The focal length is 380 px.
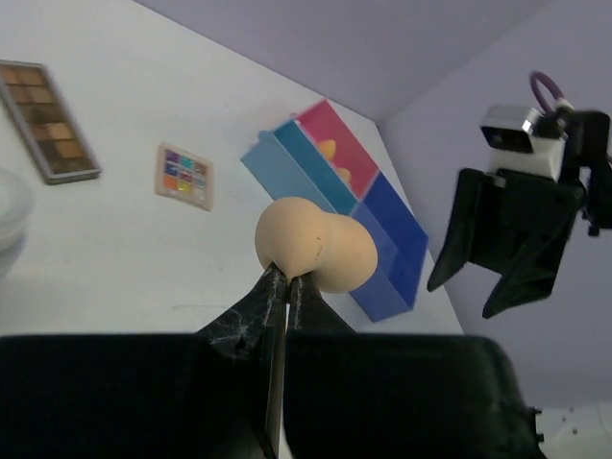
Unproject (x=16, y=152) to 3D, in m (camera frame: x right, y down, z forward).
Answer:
(-0.258, -0.069, 0.333)

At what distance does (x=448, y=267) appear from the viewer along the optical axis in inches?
13.79

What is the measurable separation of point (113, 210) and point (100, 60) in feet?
0.66

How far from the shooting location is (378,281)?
0.56 metres

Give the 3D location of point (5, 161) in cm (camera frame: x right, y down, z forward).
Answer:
(-26.0, -5.9, 32.3)

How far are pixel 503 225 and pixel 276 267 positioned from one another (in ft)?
0.95

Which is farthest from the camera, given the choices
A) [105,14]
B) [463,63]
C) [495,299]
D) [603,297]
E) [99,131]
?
[463,63]

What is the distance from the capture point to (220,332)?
80 mm

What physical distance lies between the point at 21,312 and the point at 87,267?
0.203 feet

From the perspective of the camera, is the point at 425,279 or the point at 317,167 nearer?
the point at 317,167

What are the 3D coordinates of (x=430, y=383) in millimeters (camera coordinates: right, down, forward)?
(10, 13, 31)

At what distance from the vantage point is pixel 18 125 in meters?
0.34

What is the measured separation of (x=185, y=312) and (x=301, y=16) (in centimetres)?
54.8

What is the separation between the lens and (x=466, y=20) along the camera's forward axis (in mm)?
779

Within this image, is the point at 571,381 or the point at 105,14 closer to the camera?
the point at 105,14

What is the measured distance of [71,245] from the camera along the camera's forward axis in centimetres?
33.2

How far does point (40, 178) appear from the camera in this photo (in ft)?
1.11

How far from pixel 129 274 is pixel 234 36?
0.48 m

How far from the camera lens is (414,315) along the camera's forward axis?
2.339ft

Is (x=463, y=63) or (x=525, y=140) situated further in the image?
(x=463, y=63)

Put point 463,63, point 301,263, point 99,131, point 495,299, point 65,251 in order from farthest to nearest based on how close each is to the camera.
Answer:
1. point 463,63
2. point 99,131
3. point 65,251
4. point 495,299
5. point 301,263

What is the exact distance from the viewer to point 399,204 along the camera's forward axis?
0.73 m

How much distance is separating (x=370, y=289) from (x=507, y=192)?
0.28 m
